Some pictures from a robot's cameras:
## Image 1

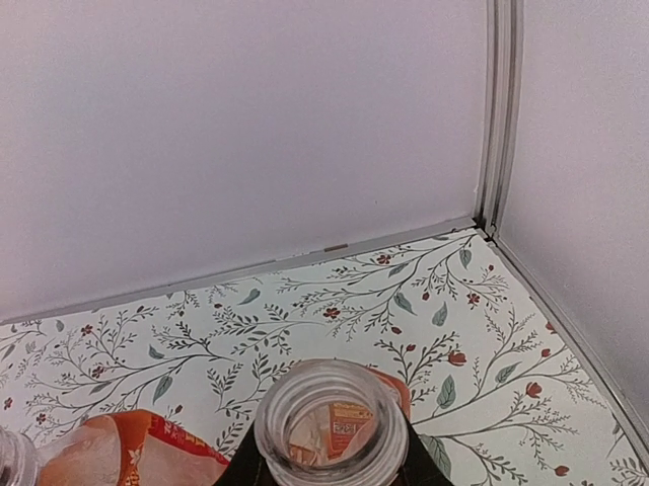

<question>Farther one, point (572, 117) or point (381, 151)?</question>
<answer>point (381, 151)</answer>
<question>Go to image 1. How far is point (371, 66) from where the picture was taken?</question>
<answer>12.4 inches</answer>
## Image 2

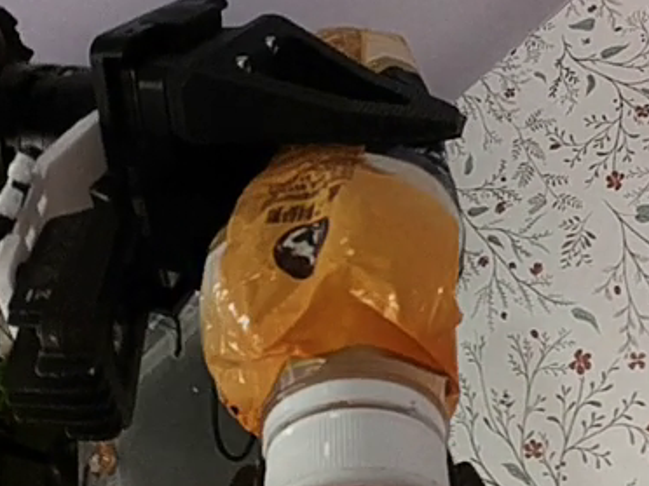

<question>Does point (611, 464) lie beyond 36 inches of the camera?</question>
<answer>no</answer>
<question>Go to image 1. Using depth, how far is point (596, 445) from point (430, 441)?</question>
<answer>5.5 inches</answer>
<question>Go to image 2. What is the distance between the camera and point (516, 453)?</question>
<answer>16.9 inches</answer>
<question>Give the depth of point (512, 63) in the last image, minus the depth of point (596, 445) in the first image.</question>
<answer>17.6 inches</answer>
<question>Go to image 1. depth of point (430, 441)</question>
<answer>8.6 inches</answer>
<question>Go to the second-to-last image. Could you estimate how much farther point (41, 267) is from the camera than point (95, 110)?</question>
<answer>3.1 inches</answer>
